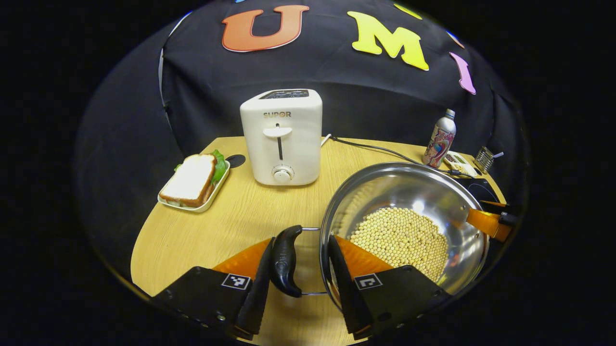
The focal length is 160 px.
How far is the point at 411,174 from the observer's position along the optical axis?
20.3 cm

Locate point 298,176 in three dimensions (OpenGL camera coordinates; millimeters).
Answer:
(-14, -2, -248)

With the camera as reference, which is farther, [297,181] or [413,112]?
[413,112]

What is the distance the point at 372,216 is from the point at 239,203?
0.21m

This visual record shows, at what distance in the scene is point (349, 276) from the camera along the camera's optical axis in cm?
7.5

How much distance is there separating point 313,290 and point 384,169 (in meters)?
0.20

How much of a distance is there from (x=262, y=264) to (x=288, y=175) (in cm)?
16.2

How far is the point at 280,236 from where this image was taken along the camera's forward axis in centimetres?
12.6

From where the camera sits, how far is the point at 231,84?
0.38 meters

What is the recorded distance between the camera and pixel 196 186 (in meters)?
0.20

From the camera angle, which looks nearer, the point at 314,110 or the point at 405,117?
the point at 314,110

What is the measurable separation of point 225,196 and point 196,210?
62mm

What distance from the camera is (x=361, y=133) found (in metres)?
0.53

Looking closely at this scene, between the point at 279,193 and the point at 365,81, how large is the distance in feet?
1.63

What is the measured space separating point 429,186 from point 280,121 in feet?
0.86

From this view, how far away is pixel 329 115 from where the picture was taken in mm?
488

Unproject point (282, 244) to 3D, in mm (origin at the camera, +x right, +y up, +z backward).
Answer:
(-21, -66, -116)

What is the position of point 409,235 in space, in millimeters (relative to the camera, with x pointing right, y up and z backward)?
(156, -104, -179)

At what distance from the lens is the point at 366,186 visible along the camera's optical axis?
0.20m

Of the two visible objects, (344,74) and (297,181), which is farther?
(344,74)

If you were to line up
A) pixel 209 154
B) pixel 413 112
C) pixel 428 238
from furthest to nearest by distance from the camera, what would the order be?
1. pixel 413 112
2. pixel 209 154
3. pixel 428 238

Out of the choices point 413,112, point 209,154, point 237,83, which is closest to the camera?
point 209,154

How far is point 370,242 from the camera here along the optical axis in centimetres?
17.8
